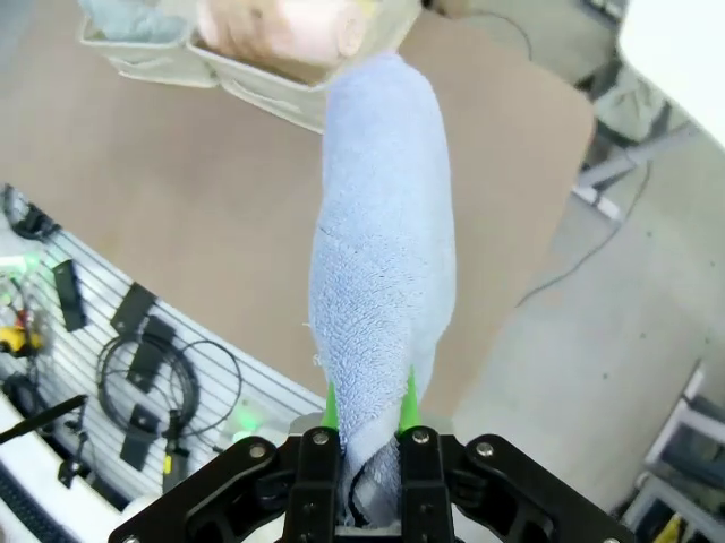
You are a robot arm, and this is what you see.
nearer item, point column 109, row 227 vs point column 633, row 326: point column 109, row 227
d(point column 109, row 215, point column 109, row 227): 2.1 cm
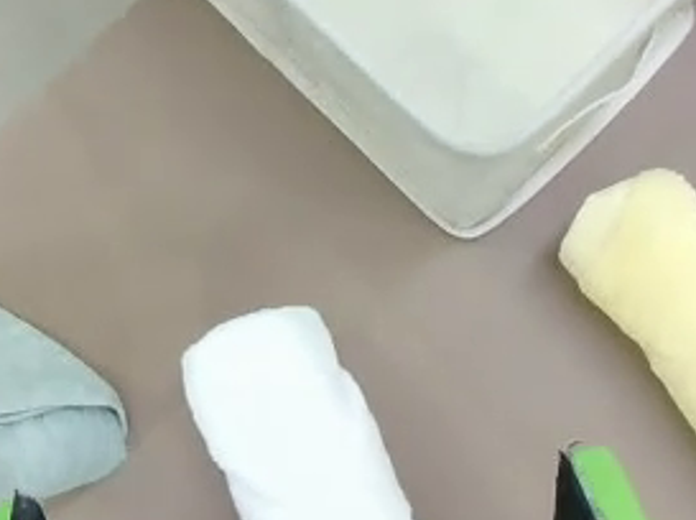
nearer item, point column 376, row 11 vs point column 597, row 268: point column 597, row 268
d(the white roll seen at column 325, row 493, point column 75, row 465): 13.6 cm
